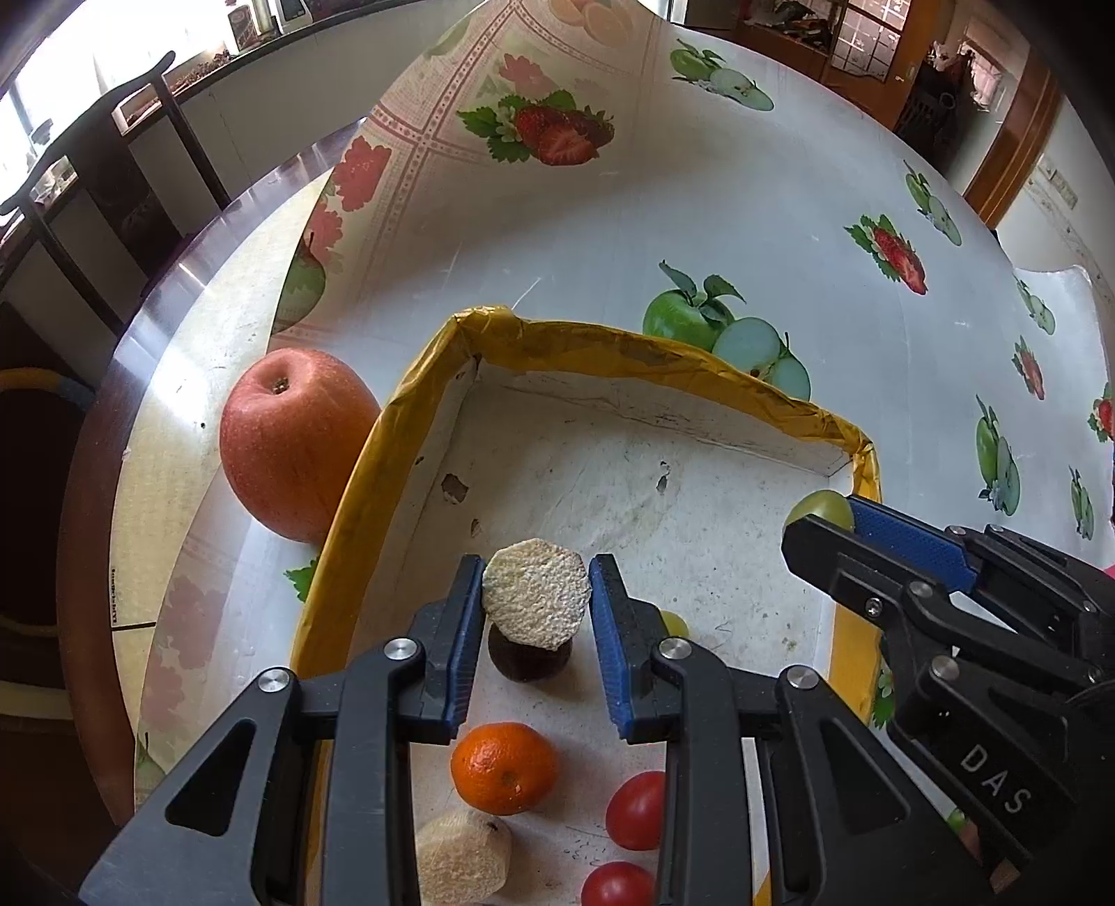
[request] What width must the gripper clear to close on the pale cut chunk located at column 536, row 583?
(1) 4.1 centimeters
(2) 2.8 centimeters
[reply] 2
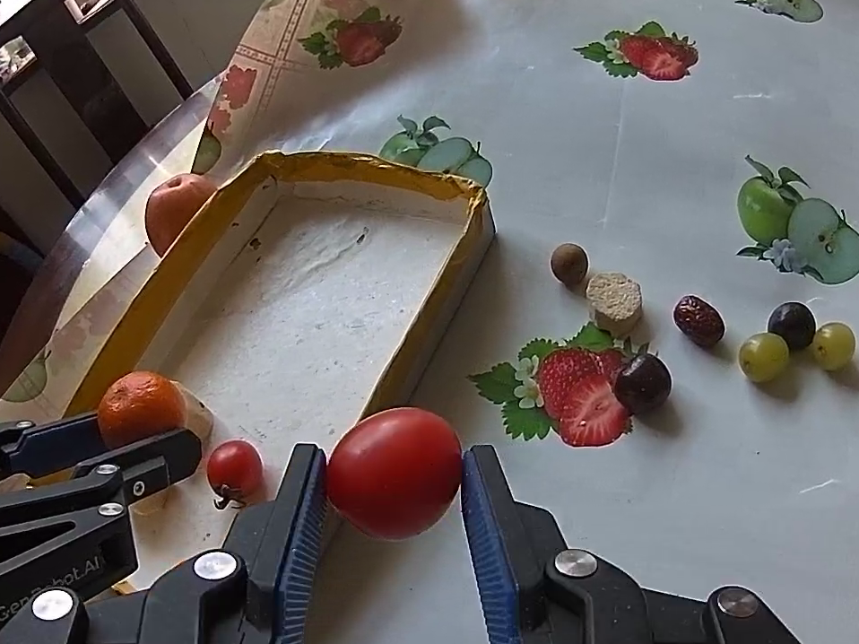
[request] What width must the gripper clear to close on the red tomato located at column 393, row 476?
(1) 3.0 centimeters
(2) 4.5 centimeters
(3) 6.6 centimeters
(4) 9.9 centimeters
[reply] 1
